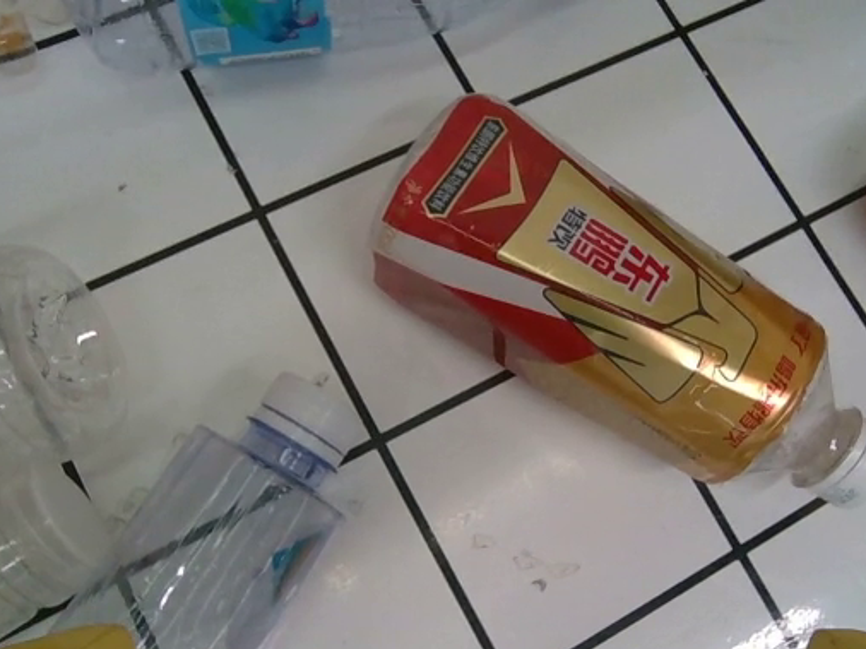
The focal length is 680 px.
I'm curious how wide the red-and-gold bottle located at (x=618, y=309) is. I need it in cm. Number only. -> 6.6
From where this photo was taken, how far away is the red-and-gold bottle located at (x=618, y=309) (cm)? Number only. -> 19.7
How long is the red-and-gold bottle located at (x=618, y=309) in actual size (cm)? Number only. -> 17.9
